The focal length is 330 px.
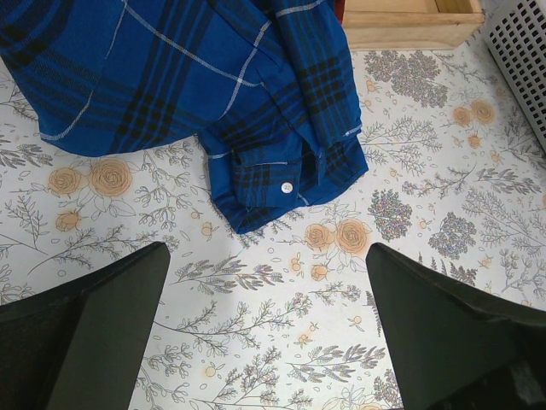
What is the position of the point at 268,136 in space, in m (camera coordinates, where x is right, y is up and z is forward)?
(-0.006, 0.066, 0.302)

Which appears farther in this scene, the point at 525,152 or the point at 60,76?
the point at 525,152

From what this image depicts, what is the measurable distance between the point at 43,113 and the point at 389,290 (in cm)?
20.2

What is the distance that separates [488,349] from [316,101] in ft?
0.811

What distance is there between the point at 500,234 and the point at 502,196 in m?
0.054

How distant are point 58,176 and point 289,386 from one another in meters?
0.301

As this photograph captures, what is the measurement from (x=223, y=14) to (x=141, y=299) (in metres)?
0.226

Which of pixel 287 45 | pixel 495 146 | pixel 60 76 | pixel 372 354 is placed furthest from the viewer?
pixel 495 146

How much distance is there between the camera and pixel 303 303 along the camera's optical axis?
0.344m

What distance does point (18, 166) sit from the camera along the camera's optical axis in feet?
1.004

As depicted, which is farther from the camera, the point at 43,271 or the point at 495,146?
the point at 495,146

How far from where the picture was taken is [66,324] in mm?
78

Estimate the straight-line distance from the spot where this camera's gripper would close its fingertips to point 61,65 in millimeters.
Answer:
138

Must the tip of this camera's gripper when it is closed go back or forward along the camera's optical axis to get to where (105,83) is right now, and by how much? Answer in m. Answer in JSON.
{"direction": "forward", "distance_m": 0.056}

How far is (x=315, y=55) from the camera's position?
26.9 cm

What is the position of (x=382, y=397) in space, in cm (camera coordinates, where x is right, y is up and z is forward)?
(11.2, -19.6, 34.2)

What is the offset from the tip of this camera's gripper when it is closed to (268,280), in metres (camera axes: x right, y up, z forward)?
(-0.003, -0.054, 0.191)

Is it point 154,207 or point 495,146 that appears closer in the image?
point 154,207

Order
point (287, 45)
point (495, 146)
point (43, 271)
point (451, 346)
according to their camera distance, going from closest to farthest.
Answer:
point (451, 346), point (287, 45), point (43, 271), point (495, 146)

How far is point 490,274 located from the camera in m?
0.410

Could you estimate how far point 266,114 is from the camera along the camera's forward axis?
0.295 m

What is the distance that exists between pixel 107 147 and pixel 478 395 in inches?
9.96

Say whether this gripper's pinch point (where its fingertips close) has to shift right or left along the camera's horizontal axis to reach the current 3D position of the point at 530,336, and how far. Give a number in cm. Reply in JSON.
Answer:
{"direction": "right", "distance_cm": 4.8}

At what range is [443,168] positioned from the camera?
16.94 inches

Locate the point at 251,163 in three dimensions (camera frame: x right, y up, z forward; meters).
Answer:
(-0.021, 0.041, 0.297)

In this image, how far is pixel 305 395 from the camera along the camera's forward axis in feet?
1.063

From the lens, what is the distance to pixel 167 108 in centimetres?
26.3
